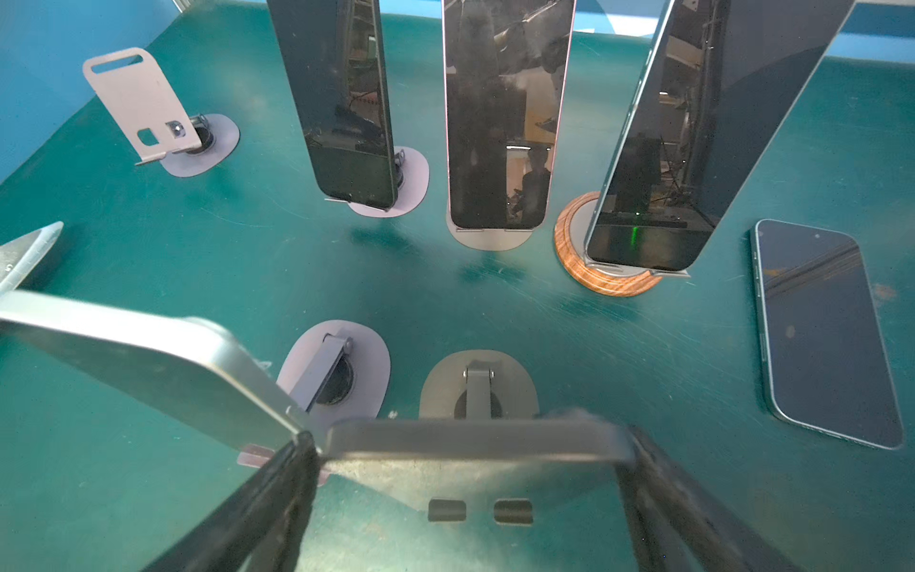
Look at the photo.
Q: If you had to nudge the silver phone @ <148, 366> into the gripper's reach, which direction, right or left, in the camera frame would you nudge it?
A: right
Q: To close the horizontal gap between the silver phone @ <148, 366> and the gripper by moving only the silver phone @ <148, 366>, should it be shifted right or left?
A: right
